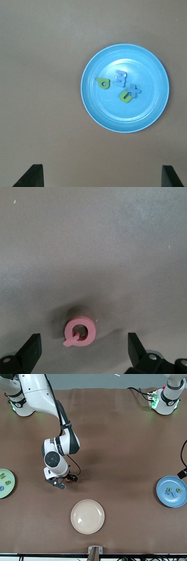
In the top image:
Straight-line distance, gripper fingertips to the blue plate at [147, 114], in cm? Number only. 30.7
